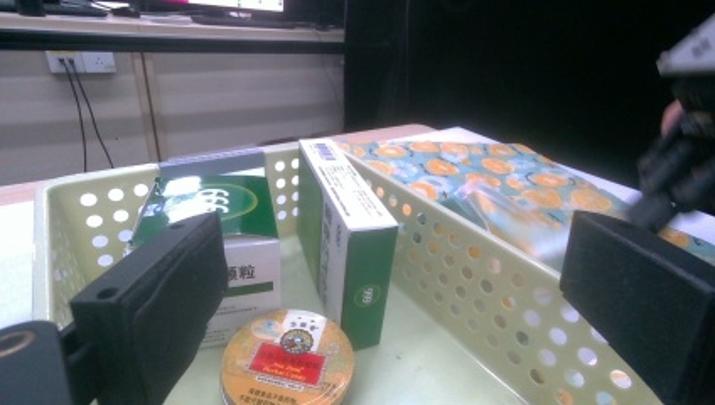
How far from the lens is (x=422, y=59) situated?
1.331 meters

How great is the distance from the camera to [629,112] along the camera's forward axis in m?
0.810

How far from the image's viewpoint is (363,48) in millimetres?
1413

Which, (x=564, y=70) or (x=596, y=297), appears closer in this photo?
(x=596, y=297)

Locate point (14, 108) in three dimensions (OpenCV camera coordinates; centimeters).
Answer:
(-103.5, -28.3, 109.6)

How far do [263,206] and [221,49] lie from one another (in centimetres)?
102.4

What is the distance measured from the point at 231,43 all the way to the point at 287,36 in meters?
0.385

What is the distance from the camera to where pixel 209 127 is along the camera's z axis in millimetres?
1545

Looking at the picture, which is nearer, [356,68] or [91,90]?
[91,90]

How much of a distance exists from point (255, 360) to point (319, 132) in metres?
1.819

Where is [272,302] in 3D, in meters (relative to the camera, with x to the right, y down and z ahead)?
(-0.052, 0.060, 0.221)

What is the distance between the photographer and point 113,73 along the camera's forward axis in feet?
4.032

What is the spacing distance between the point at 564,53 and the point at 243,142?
1.294m

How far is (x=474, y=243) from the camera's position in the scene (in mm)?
221

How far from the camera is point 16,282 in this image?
0.260 metres

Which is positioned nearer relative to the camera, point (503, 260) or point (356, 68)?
point (503, 260)

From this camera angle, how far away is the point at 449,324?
0.250 m
